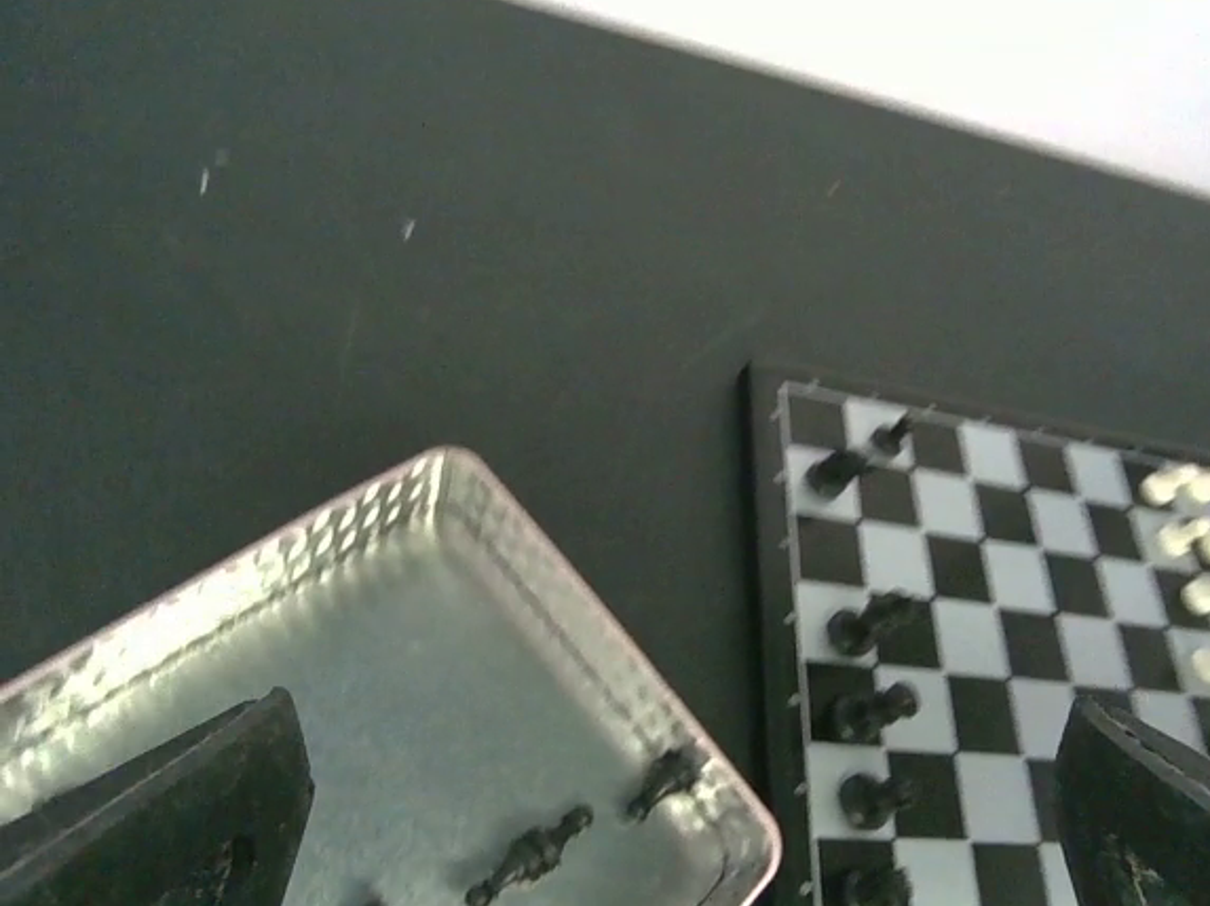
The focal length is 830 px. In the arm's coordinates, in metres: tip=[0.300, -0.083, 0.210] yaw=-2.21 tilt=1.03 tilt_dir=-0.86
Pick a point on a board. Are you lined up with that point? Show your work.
Board: pixel (1010, 522)
Spot straight below the gripper: (469, 881)
Error right in the image ≈ 0.224 m
Error up in the image ≈ 0.156 m
Image right, in the arm's axes = (cos(yaw), sin(yaw)) = (cos(-2.21), sin(-2.21)) = (-0.597, -0.803)
Image up, in the arm's axes = (-sin(yaw), cos(yaw)) = (0.803, -0.597)
Move = error right × image right + error up × image up = 0.224 × (-0.597, -0.803) + 0.156 × (0.803, -0.597) = (-0.008, -0.273) m
New position = tip + move = (0.300, -0.083) + (-0.008, -0.273) = (0.292, -0.356) m
Distance to move = √((-0.008)² + (-0.273)²) = 0.273 m
Lined up (within 0.02 m)? 0.273 ≥ 0.02, so no
